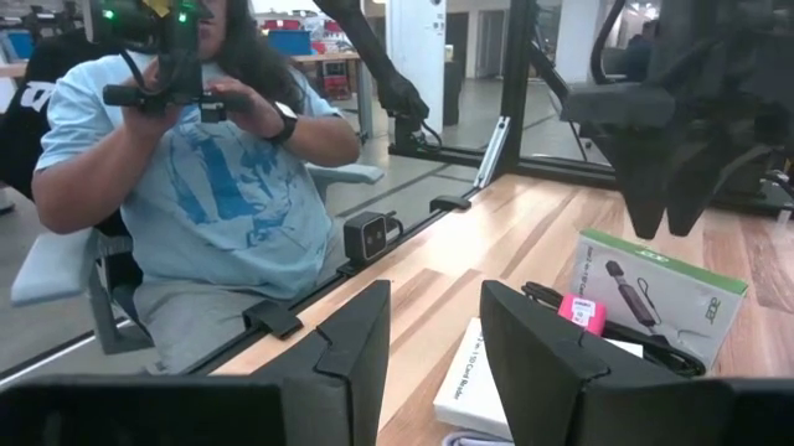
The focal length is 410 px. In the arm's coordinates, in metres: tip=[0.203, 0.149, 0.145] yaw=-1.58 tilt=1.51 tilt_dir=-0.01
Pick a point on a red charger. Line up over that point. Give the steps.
Red charger: at (579, 310)
Going straight down, the gripper lands: below the image
Gap right in the image ≈ 0.134 m
Gap up in the image ≈ 0.170 m
Image right, in the arm's axes = (cos(yaw), sin(yaw)) = (cos(-1.58), sin(-1.58)) = (-0.009, -1.000)
Image up, in the arm's axes = (-sin(yaw), cos(yaw)) = (1.000, -0.009)
Move = gap right · image right + gap up · image up = 0.134 · (-0.009, -1.000) + 0.170 · (1.000, -0.009) = (0.169, -0.136) m
New position = tip + move = (0.203, 0.149) + (0.169, -0.136) = (0.372, 0.013) m
Distance to move = √(0.169² + (-0.136)²) = 0.217 m
Lined up before moving (within 0.02 m)? 0.217 ≥ 0.02, so no
